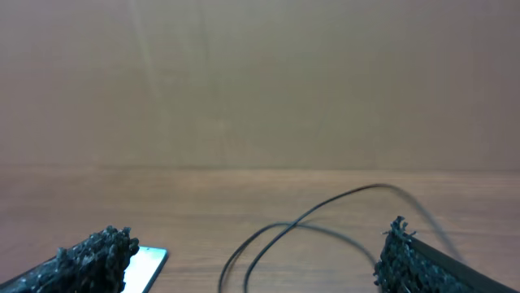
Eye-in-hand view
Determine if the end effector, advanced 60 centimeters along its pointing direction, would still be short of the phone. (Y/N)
N
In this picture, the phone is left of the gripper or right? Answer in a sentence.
To grasp the phone, the jaws have to slide left.
